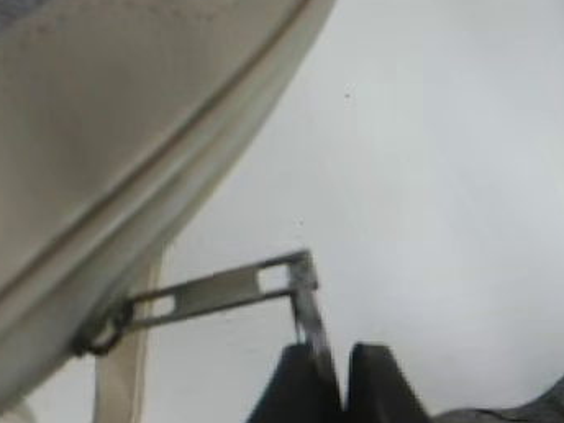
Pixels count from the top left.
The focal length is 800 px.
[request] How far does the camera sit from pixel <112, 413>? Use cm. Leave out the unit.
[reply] 26.7
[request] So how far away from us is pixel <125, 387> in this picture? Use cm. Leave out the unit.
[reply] 27.0
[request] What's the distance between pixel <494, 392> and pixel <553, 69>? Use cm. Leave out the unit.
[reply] 15.2
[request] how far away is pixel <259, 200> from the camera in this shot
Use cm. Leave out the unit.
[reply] 29.7
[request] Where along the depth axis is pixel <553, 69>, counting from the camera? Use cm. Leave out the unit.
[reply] 37.4
